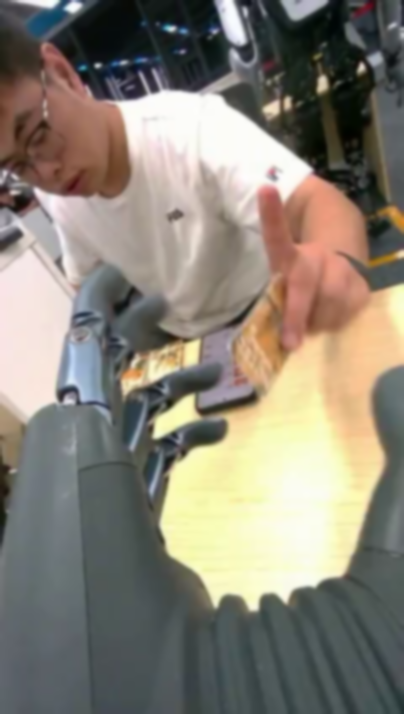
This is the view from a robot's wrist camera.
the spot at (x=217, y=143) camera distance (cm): 46.3
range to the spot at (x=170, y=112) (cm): 47.9
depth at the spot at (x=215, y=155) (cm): 46.4
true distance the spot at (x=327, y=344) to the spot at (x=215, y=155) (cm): 28.0
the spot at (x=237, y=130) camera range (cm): 46.0
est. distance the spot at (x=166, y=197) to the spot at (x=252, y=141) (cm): 13.9
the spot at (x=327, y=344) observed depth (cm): 46.5
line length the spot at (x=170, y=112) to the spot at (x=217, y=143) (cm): 8.2
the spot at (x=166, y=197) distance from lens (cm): 52.2
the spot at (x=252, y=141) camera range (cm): 45.5
